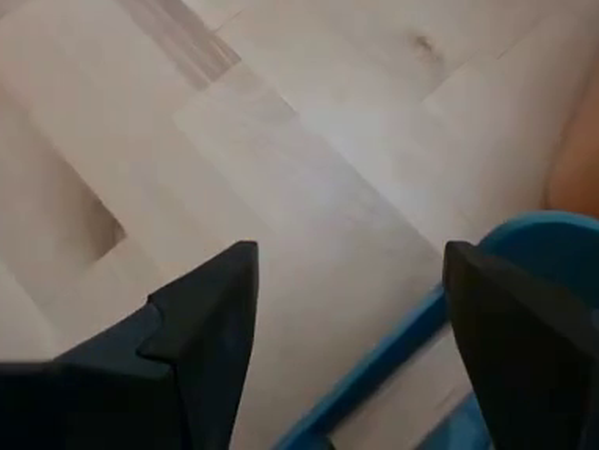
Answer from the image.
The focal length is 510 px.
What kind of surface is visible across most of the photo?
A light wooden plank surface.
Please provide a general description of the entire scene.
The photo looks down on a pale surface made of wooden planks, with two dark gripper fingers reaching in from the lower edge. Part of a blue-teal object with a raised, rounded rim is visible at the lower right. A blurry orange-brown shape is partly visible at the right edge.
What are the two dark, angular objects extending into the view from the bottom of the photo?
They are the fingers of a gripper.
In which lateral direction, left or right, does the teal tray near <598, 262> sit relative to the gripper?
Right
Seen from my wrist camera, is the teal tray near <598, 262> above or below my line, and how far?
2.3 centimetres down
